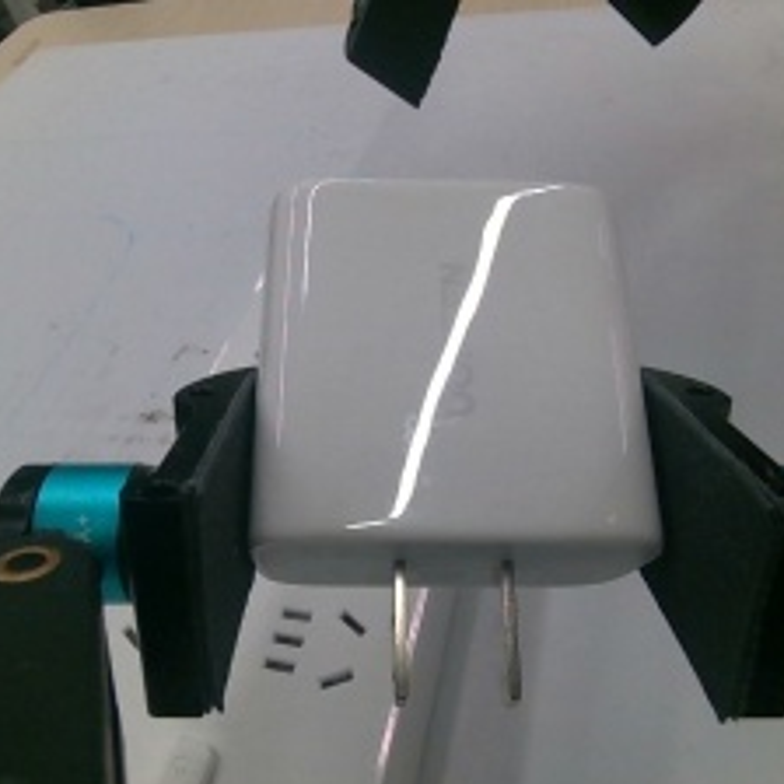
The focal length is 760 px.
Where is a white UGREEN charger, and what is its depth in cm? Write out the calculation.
Location: (453, 460)
Opposite edges: (260, 381), (638, 381)
Apparent span = 638 - 260 = 378 px
Physical span ~ 4.1 cm
Depth = focal length * physical span / apparent span = 760 * 4.1 / 378 = 8.2 cm
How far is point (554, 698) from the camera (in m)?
0.189
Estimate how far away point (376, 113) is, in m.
0.387
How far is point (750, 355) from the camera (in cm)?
24.5
